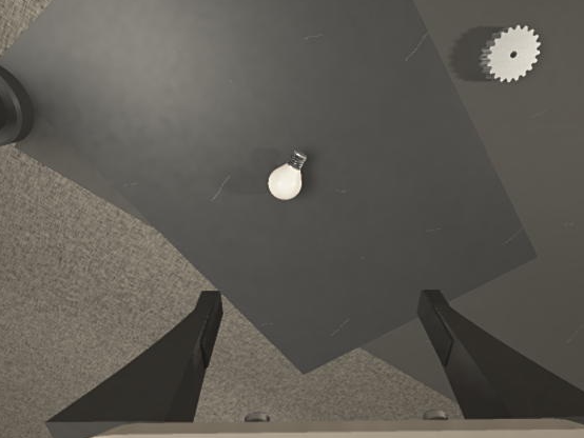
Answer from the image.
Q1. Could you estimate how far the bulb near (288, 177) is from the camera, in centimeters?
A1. 35.1 centimeters

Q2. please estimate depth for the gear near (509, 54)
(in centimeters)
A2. 30.9 centimeters

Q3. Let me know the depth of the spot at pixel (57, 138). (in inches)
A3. 14.7 inches

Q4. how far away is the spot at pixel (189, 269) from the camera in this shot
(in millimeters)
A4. 1496 millimeters

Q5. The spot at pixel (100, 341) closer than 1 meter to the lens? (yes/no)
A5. No

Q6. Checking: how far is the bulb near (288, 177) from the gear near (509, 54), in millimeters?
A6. 253 millimeters

